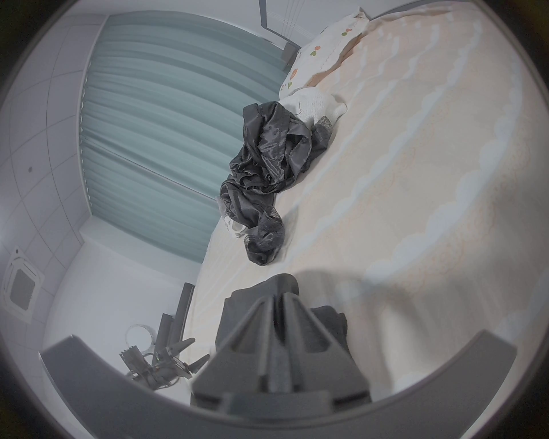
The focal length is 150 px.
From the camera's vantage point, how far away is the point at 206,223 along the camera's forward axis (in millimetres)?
1947

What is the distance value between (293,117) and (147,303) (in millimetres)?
3069

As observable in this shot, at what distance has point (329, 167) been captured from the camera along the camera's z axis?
18.1 centimetres

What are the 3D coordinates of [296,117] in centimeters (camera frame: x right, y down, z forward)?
(3.7, -16.3, 20.4)

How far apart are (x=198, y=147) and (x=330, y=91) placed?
142.6 cm

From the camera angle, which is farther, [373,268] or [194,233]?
[194,233]

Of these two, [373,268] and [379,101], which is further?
[379,101]

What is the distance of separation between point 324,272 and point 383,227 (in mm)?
60

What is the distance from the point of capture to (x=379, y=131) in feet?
0.41

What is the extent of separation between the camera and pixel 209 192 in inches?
65.28

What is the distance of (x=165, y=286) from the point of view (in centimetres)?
211.8

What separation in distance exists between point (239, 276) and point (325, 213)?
0.22 meters

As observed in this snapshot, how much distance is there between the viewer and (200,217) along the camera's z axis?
1879 millimetres

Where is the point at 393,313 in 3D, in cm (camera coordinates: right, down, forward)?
(6.9, 5.3, 6.1)

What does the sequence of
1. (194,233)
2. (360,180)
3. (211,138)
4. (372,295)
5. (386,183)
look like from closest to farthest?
(372,295) < (386,183) < (360,180) < (211,138) < (194,233)

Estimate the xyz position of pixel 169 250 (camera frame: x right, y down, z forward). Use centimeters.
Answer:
(-184.8, 54.7, 227.2)

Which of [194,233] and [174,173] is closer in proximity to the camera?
[174,173]

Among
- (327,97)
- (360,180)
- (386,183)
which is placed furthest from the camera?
(327,97)

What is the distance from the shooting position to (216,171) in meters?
1.50

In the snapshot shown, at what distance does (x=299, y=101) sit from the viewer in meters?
0.20

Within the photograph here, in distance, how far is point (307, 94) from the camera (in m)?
0.20

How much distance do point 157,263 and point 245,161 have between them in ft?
9.33

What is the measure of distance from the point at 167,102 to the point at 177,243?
197.8cm
